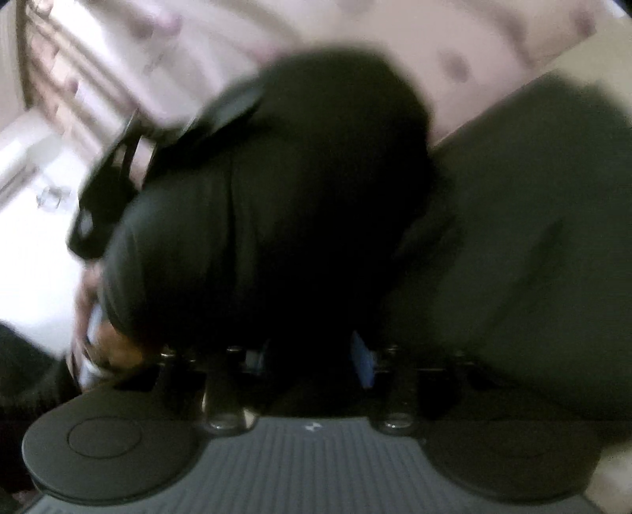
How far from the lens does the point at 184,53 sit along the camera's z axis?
0.583 meters

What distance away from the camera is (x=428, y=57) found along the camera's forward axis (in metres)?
0.421

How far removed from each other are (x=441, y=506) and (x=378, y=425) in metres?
0.025

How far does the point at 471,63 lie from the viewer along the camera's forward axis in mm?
391

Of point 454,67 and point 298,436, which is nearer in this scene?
point 298,436

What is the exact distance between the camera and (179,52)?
0.584 metres

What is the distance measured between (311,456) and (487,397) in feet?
0.150

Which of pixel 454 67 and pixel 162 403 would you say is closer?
pixel 162 403

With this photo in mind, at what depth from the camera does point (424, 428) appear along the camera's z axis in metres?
0.055

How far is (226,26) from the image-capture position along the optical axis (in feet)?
1.649

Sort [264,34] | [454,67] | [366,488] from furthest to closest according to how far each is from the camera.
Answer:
[264,34], [454,67], [366,488]

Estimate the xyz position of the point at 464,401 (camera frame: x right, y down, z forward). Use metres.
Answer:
(0.037, 0.033, 0.061)

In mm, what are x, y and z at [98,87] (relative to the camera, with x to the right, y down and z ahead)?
(-865, -714, 761)

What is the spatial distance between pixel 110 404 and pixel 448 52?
2.050 ft

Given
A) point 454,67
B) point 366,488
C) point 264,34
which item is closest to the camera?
point 366,488

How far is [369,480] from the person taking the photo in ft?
0.142

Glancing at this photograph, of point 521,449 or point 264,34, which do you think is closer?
point 521,449

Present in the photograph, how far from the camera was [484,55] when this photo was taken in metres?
0.368

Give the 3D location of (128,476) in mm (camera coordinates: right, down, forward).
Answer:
(-35, 39, 36)

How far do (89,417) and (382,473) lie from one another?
0.066m

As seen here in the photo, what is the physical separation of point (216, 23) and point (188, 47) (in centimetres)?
11.9

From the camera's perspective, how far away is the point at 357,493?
4.0 cm
